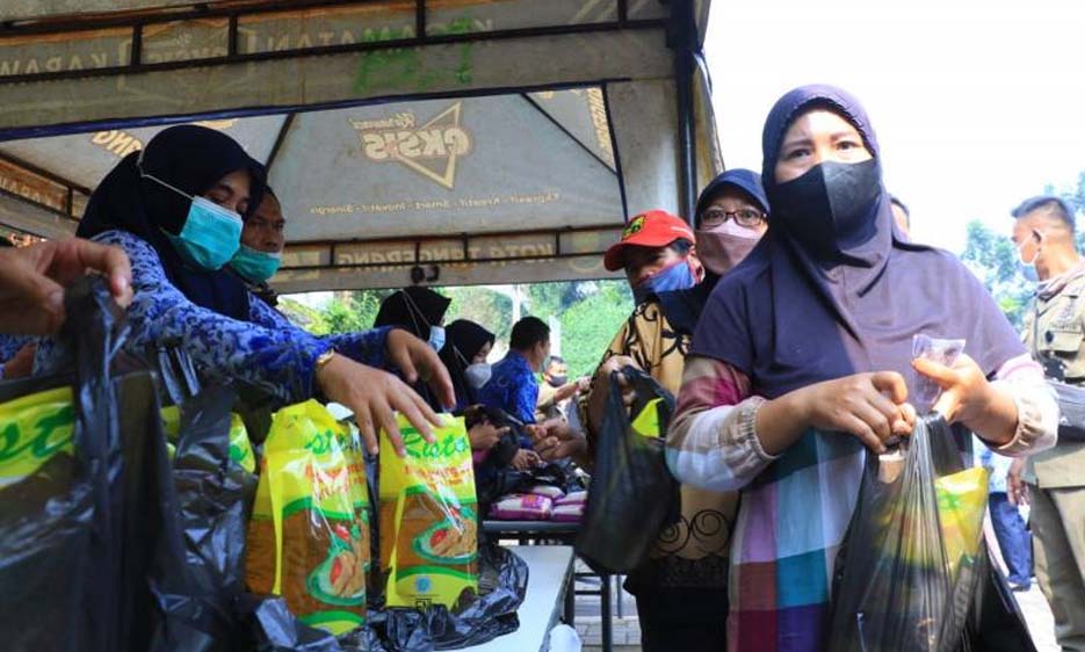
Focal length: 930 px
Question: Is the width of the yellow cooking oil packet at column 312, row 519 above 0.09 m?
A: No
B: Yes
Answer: B

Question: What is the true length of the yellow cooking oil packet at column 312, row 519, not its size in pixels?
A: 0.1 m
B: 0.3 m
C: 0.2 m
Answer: B

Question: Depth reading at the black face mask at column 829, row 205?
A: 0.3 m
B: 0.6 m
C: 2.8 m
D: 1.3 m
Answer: D

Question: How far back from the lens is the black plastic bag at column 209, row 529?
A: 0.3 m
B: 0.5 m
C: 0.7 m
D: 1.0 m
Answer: D

